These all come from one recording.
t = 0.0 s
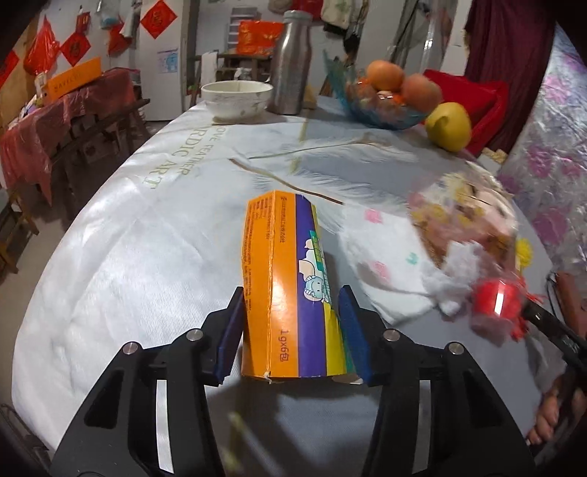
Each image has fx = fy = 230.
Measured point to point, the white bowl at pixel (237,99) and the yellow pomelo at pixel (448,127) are 46 cm apart.
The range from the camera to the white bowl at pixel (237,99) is 27 cm.
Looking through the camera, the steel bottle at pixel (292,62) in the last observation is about 31 cm away.
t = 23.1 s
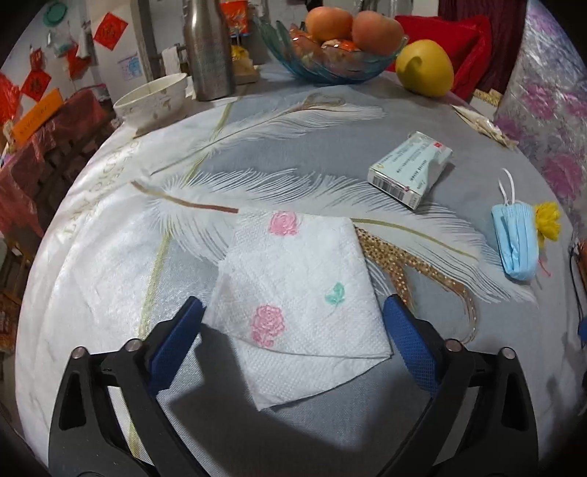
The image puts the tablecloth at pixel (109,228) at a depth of 15 cm.
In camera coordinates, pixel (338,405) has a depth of 8 cm.
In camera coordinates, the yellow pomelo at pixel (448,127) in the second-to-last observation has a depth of 39 cm.
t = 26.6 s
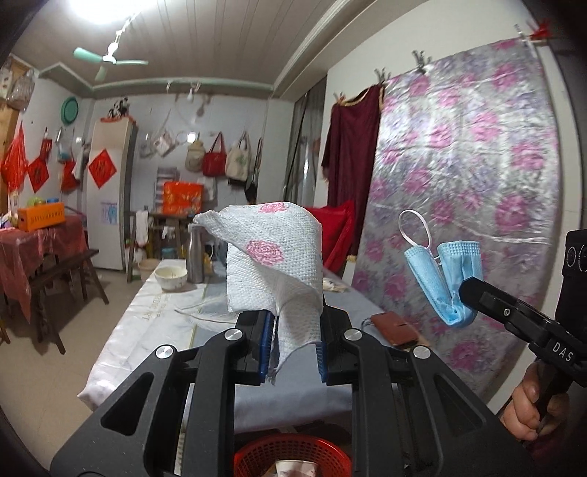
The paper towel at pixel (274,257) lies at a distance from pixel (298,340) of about 4 cm.
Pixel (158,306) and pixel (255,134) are 237 cm apart.
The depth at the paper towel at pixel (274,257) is 11 cm.
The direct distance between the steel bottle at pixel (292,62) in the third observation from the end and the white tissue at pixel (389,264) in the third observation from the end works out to 36 cm.
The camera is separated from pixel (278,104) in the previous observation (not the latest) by 26 cm.
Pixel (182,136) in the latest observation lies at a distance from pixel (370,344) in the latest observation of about 280 cm.
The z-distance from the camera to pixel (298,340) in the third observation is 9 cm.
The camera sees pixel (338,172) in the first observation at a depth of 25 cm.
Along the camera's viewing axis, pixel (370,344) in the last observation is 7 cm out.
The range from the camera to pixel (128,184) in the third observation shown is 216 cm.
